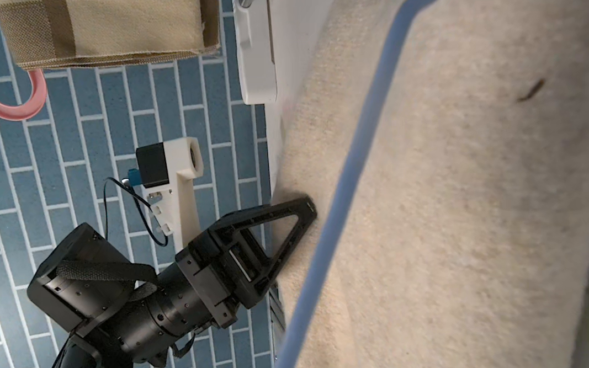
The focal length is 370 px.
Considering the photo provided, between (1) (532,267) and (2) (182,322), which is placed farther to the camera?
(2) (182,322)

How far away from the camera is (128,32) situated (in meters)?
0.422

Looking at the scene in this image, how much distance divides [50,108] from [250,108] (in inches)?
12.71

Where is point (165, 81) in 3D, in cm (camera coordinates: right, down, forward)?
(-21.3, -15.3, 60.8)

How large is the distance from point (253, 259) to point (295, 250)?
0.033m

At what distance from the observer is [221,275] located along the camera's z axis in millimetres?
267

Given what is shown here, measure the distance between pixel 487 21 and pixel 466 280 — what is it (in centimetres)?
7.3

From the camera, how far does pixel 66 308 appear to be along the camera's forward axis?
0.264 meters

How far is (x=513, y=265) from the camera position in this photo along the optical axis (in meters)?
0.124

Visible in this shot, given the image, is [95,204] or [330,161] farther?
[95,204]

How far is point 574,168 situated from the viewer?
0.380 feet

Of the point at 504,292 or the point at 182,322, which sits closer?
the point at 504,292

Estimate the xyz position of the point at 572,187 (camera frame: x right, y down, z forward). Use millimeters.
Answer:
(75, 2, 117)

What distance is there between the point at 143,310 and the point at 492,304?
0.255m

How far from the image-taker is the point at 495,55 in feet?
0.389

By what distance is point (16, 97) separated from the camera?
0.535m

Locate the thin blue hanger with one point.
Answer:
(355, 171)

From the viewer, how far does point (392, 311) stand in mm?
163
